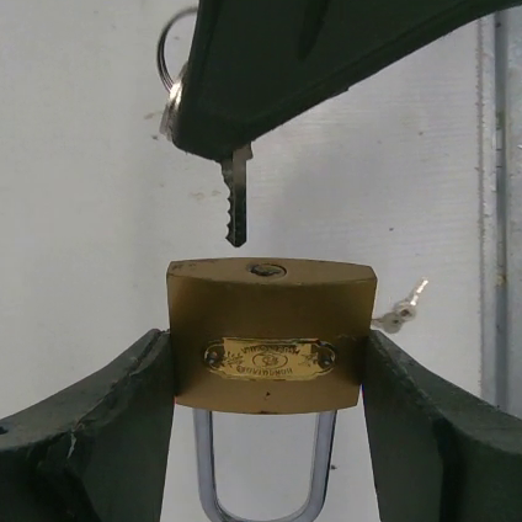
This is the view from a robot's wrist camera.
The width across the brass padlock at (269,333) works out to 5.5 cm.
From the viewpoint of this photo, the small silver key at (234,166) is 12.4 cm away.
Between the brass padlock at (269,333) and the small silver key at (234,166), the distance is 4.5 cm.
